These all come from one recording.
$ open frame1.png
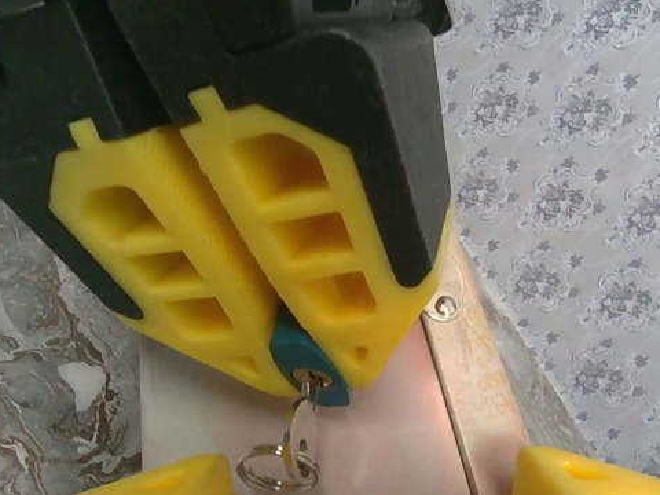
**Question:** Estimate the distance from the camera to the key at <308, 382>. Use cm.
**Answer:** 9.9 cm.

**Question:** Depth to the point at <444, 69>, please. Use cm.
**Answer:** 53.6 cm.

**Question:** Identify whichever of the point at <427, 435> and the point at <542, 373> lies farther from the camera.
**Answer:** The point at <542, 373>.

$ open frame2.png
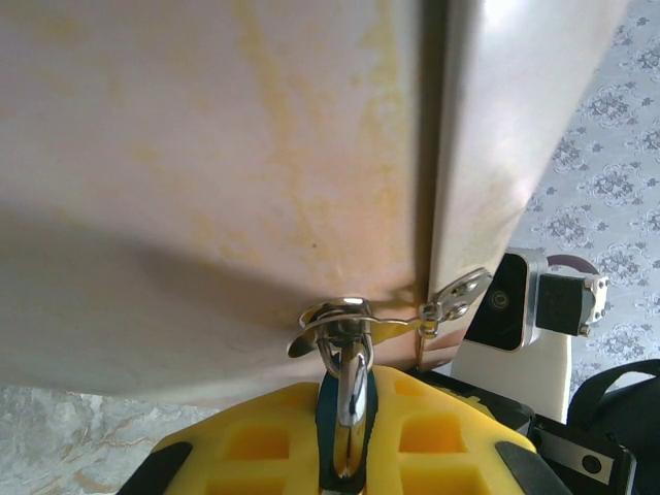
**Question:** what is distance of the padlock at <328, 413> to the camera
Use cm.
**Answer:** 7.2 cm.

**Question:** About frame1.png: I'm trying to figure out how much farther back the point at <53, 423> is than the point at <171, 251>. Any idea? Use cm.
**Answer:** 13.1 cm.

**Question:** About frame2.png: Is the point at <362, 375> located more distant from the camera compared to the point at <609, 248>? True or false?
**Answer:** False.

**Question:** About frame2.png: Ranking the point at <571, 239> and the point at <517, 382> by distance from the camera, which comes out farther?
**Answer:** The point at <571, 239>.

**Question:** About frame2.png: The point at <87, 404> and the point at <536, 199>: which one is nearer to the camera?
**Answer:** The point at <87, 404>.

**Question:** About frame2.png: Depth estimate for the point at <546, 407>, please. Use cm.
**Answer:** 15.4 cm.

